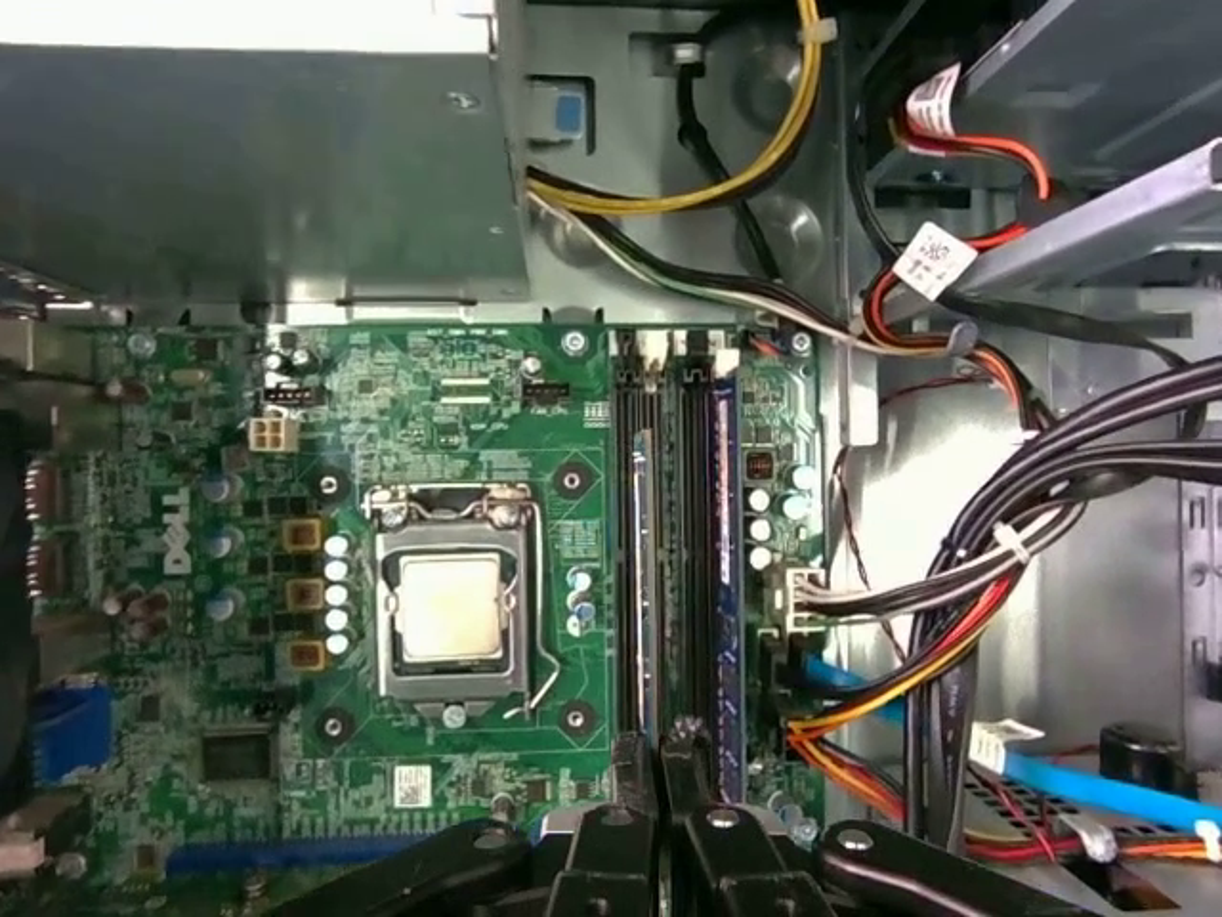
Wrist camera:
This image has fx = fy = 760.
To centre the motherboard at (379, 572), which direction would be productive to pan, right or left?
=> left
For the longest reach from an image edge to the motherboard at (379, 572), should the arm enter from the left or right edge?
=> right
